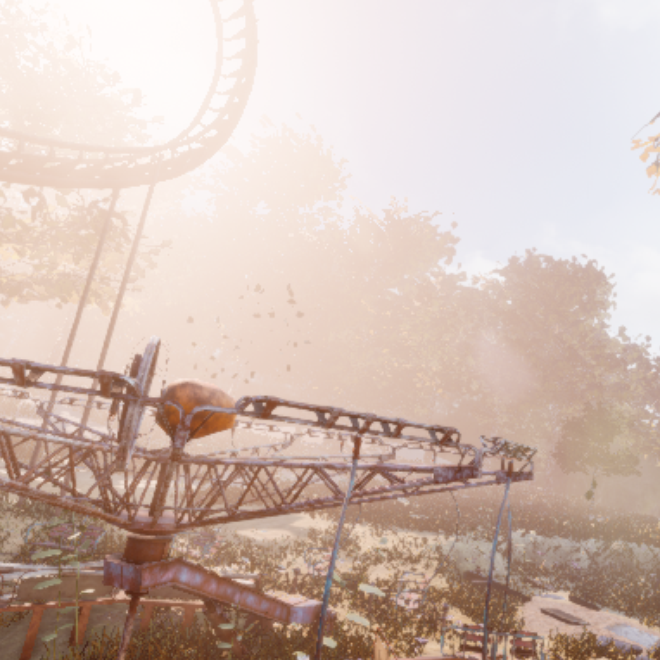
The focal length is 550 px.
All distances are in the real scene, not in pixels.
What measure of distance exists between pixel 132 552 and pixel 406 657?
5.39 metres

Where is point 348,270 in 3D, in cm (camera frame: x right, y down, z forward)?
(295, -816, 7348)

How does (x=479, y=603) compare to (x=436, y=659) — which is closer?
(x=436, y=659)

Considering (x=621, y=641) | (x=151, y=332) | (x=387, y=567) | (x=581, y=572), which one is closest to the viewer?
(x=621, y=641)

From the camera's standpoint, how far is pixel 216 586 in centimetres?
922

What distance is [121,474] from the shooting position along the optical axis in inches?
1350

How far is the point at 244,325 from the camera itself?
233ft

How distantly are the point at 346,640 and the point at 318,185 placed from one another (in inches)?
2704

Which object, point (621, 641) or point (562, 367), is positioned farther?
point (562, 367)

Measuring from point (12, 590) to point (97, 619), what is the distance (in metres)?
1.69

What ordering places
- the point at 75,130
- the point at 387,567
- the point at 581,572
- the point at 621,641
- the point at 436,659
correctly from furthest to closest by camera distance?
the point at 75,130
the point at 581,572
the point at 387,567
the point at 621,641
the point at 436,659

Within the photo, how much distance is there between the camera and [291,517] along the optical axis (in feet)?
82.4

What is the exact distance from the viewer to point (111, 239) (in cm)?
2611

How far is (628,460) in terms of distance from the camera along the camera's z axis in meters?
42.8

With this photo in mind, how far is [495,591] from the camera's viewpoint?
18.2 m

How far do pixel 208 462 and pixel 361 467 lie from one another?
2665mm

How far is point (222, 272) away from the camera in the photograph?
6448 centimetres

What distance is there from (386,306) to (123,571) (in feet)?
204

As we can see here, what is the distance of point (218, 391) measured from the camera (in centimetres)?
459

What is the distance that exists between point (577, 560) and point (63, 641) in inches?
846

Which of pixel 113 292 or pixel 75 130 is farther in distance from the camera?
pixel 113 292

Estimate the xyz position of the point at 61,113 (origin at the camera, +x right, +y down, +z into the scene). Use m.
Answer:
(-11.15, -9.38, 25.08)

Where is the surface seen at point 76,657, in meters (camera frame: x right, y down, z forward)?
(-3.58, 4.76, 9.30)
